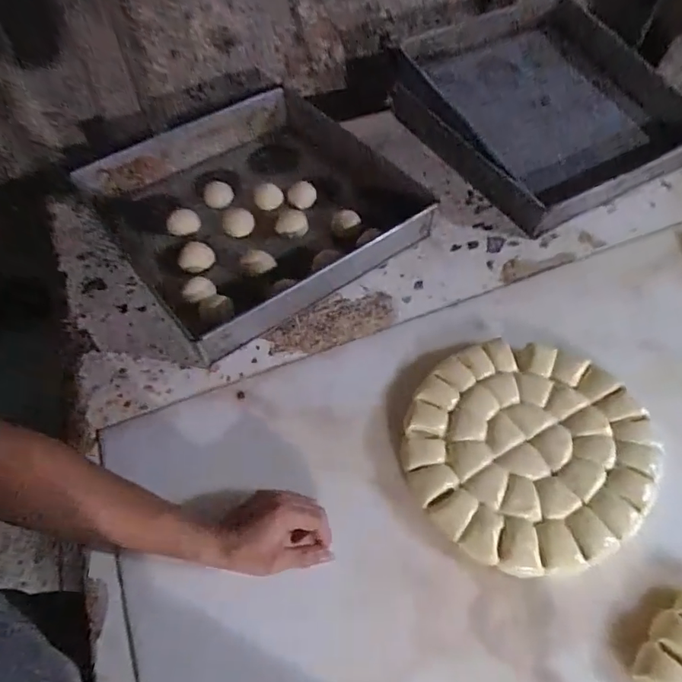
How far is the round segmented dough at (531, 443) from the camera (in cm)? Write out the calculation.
Edge pixels: (400, 454), (662, 454)
Real size ~ 29.8 cm
Size in the image = 662 - 400 = 262 px
Focal length ~ 510 px
Depth = focal length * real size / size in the image = 510 * 29.8 / 262 = 58.0 cm
